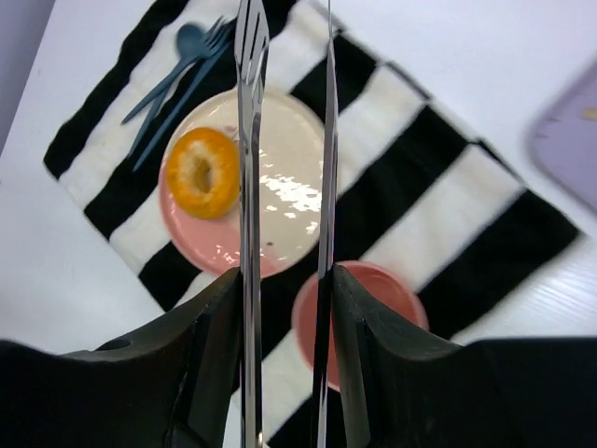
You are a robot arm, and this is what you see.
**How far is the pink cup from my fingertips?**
Around 11.8 cm.

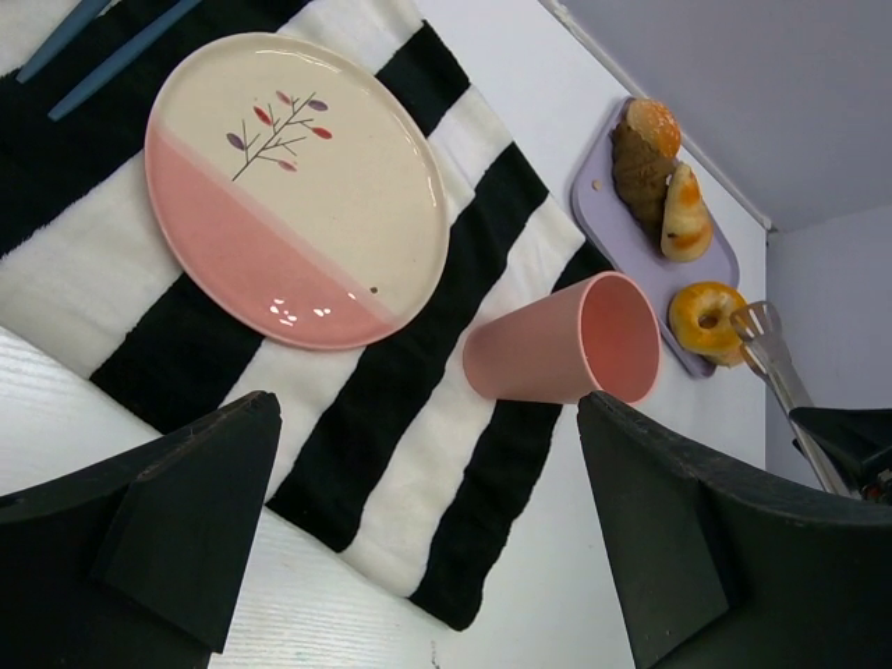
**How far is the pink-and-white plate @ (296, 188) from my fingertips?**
Around 24.8 cm.

